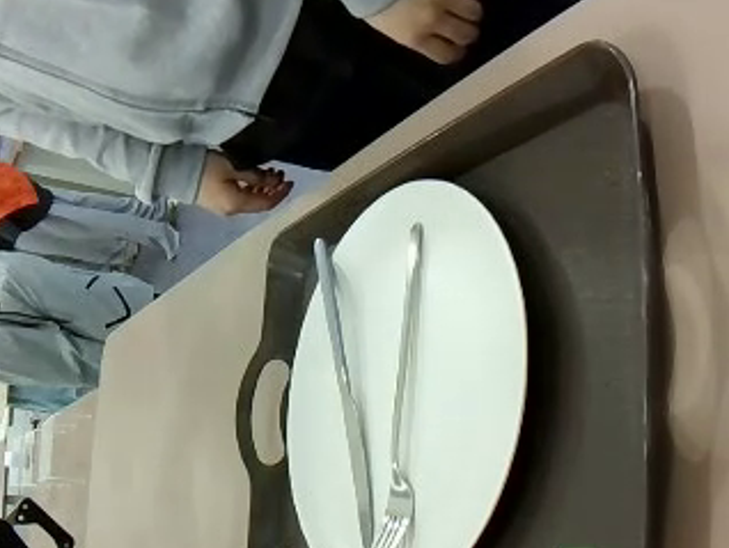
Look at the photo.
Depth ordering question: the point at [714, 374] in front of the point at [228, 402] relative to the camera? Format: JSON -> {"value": true}
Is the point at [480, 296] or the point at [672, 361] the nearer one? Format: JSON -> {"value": "point at [672, 361]"}
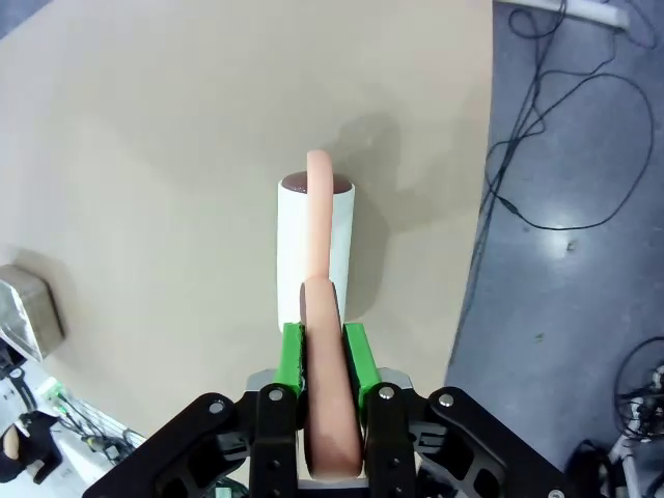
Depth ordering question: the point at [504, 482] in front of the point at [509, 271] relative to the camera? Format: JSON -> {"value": true}
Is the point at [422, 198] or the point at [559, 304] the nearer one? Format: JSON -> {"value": "point at [422, 198]"}
